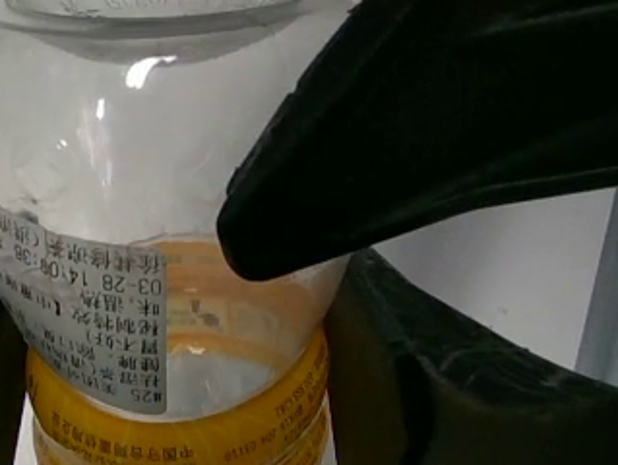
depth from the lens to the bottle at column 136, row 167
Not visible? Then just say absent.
9.2 cm
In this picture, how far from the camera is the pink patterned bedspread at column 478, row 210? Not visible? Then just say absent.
absent
